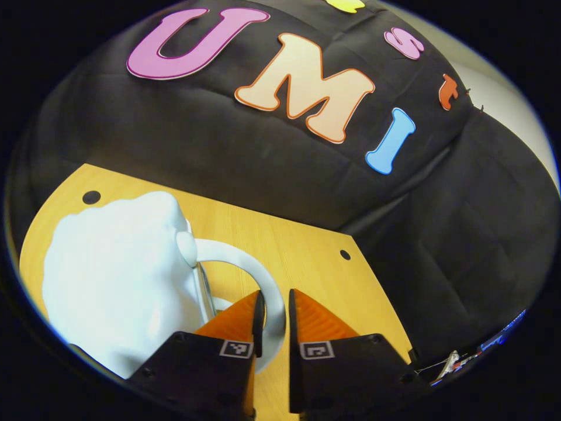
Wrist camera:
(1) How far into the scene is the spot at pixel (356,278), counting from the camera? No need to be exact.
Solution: 24 in
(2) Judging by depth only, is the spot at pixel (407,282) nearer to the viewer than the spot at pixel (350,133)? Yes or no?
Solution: No
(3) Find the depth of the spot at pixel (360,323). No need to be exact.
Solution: 16 in
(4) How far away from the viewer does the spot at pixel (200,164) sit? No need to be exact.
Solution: 19 in
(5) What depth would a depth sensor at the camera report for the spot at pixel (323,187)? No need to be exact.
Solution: 24 in
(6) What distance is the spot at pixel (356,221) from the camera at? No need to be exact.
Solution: 31 in
